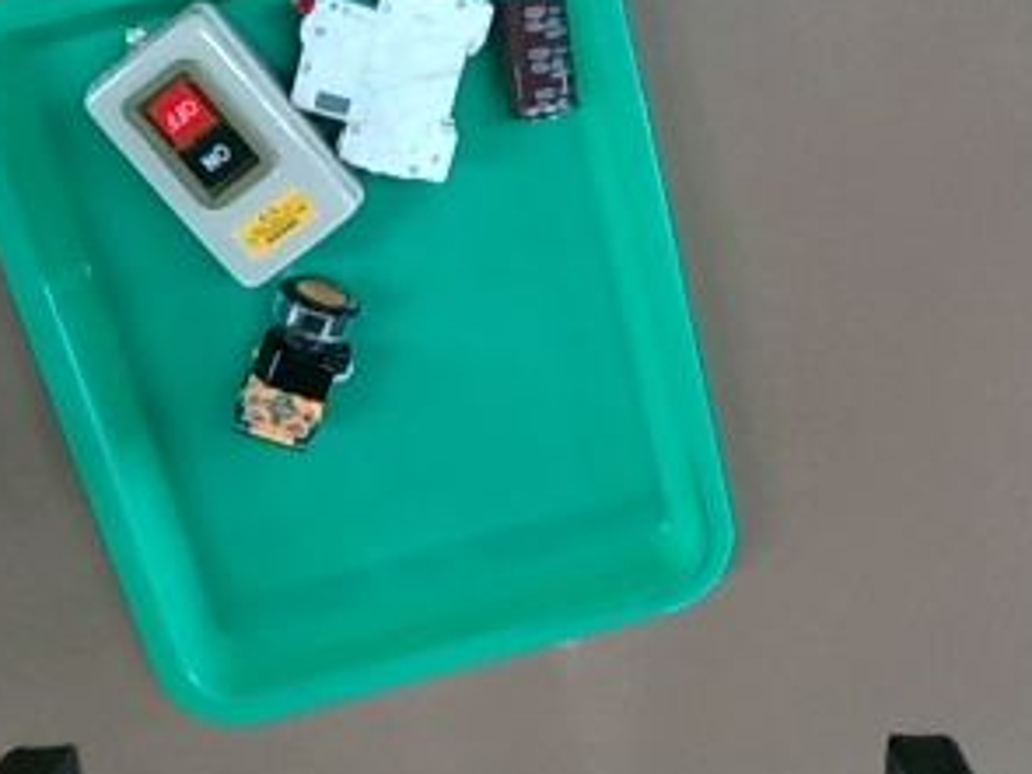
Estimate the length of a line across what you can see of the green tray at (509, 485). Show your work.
True span ≈ 26.6 cm
Edges: (48, 378), (669, 223)
Span in the image = √((669 − 48)² + (378 − 223)²) = 640 px
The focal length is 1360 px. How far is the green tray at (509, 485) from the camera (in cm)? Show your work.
Distance from the camera = focal length × true span / span in the image = 1360 × 26.6 / 640 = 56.5 cm
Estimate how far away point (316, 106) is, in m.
0.529
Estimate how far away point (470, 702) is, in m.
0.655
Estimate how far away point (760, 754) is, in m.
0.688
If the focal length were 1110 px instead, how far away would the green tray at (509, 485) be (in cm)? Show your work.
Distance from the camera = focal length × true span / span in the image = 1110 × 26.6 / 640 = 46.1 cm
